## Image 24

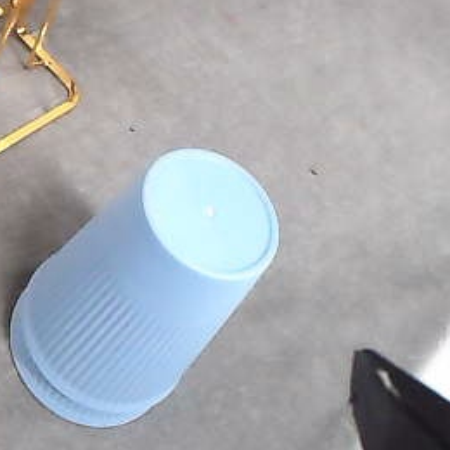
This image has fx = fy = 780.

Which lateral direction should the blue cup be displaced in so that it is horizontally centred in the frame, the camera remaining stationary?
right
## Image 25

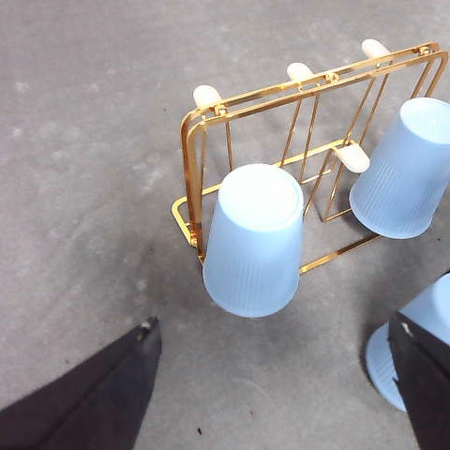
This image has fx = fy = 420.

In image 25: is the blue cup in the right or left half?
right
